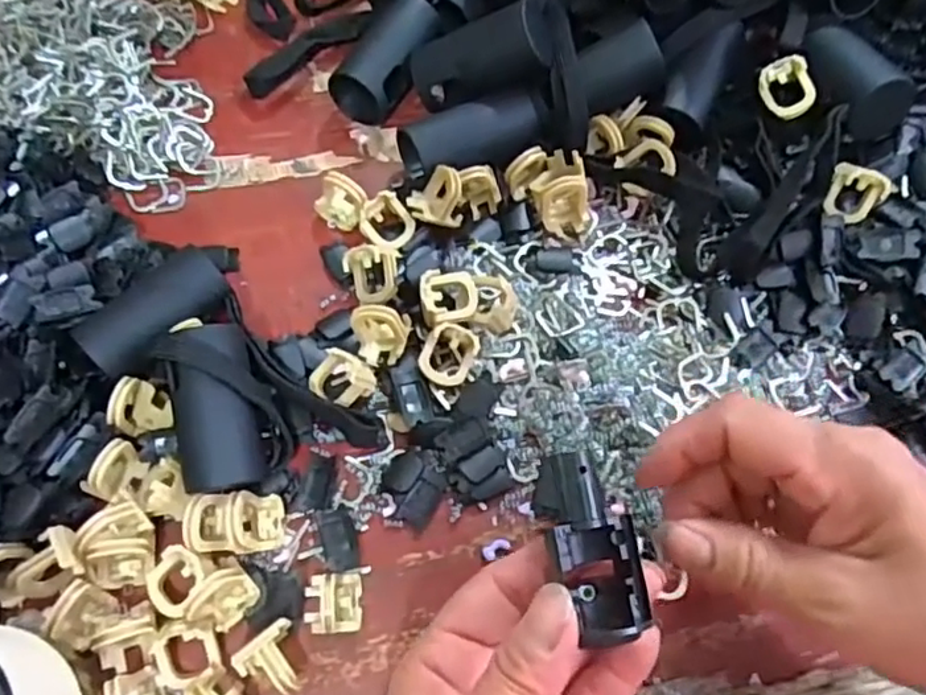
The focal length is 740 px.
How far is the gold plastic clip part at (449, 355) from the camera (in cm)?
30.8
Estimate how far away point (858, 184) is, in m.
0.322
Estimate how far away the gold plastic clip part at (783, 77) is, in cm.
34.1
